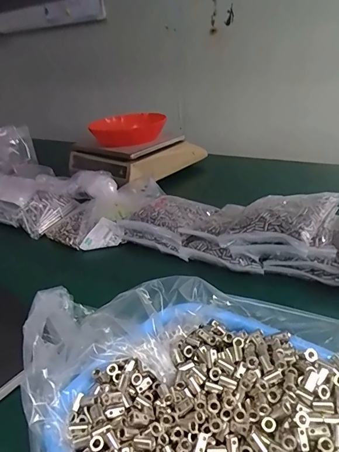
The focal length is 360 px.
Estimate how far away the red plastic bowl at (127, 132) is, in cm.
101.0
